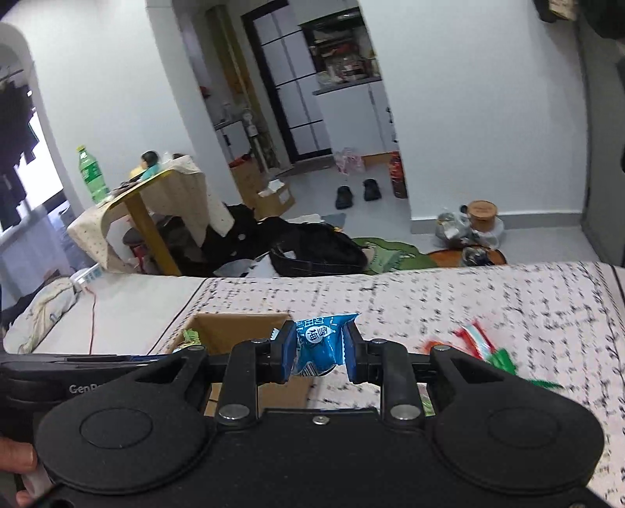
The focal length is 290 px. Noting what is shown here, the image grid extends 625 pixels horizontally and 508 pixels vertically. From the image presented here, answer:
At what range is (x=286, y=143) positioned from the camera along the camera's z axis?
3176 millimetres

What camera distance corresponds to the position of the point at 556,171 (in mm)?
950

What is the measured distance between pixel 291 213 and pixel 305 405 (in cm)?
183.6

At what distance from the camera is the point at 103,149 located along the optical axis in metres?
1.309

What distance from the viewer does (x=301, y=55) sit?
8.223ft

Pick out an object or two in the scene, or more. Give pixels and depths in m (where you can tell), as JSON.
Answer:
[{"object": "blue snack packet", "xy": [322, 344], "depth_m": 0.121}, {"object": "box", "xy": [219, 326], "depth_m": 0.371}, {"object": "small table", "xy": [149, 199]}]

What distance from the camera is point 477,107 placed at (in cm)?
96.0

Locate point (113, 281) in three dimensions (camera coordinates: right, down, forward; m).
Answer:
(-0.734, 0.087, 0.841)

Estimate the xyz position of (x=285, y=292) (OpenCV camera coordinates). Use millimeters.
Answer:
(-63, 62, 512)

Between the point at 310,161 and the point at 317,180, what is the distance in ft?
2.610

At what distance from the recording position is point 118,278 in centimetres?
84.1

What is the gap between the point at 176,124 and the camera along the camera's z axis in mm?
1460

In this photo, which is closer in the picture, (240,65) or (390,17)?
(390,17)

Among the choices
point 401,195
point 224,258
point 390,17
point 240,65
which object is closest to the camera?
point 390,17

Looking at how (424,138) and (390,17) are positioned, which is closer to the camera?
(390,17)

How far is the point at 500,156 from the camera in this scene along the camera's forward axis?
3.412ft

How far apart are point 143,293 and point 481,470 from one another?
0.843m

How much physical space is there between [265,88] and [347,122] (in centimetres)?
119.5
